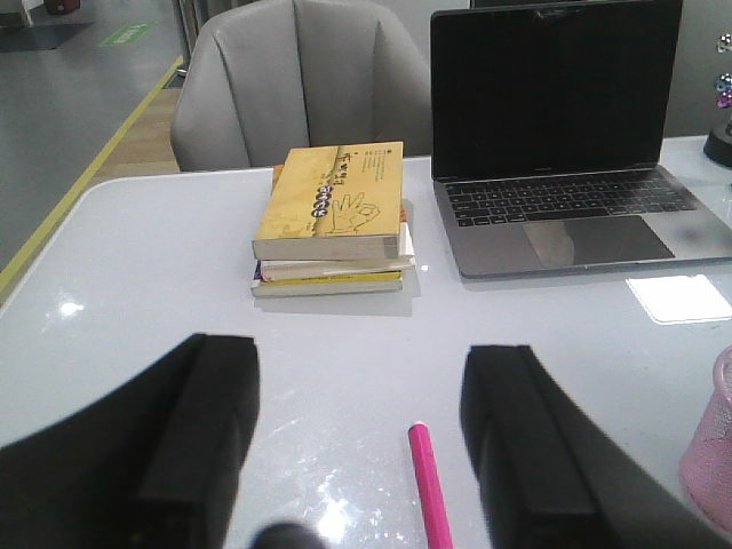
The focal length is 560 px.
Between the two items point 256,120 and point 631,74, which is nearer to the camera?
point 631,74

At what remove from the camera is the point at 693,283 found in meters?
0.560

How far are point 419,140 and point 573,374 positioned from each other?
62.2 cm

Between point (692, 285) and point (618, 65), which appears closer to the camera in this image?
point (692, 285)

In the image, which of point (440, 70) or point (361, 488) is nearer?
point (361, 488)

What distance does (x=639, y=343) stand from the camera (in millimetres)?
496

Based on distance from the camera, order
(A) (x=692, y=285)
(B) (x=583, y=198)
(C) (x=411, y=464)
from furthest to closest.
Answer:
(B) (x=583, y=198), (A) (x=692, y=285), (C) (x=411, y=464)

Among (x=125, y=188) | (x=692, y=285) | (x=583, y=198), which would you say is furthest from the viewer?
(x=125, y=188)

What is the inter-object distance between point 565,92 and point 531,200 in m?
0.146

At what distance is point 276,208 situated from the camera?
60.0cm

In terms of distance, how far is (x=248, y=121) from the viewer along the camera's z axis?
103.7cm

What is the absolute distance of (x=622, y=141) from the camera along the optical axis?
736 millimetres

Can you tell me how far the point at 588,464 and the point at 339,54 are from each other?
103.3 cm

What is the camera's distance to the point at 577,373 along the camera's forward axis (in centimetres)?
47.3

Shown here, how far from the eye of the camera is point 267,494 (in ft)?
1.304

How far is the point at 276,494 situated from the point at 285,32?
0.851 meters

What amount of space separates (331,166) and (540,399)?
59.5 cm

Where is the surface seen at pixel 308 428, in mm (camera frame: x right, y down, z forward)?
(-46, 141, 442)

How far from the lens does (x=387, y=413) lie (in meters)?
0.449

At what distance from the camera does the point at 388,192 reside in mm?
603

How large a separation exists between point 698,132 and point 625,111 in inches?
13.60

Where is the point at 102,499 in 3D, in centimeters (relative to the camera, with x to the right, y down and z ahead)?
(-3.2, 3.0, 6.8)

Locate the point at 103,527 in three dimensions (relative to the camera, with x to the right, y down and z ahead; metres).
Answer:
(-0.031, 0.033, 0.068)
